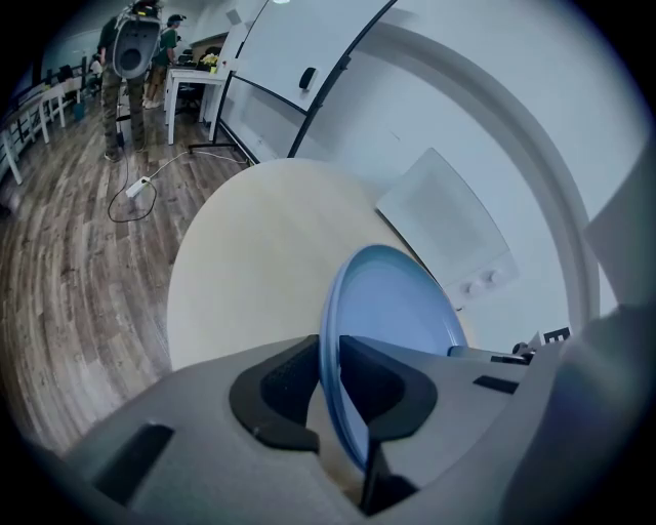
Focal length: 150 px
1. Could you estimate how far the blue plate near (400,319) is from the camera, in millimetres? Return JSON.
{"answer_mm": 167}
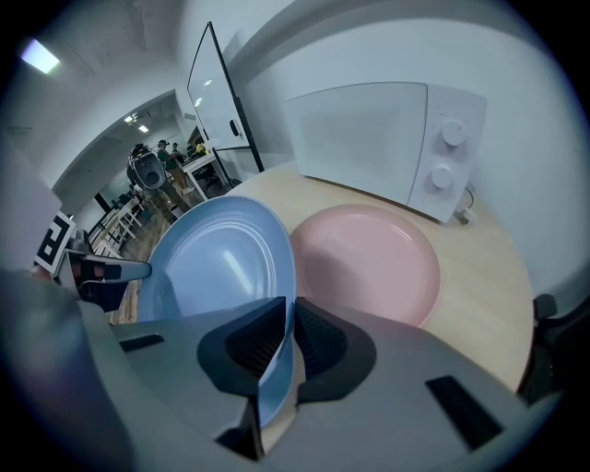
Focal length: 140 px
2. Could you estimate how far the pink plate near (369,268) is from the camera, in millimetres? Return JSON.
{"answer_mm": 198}
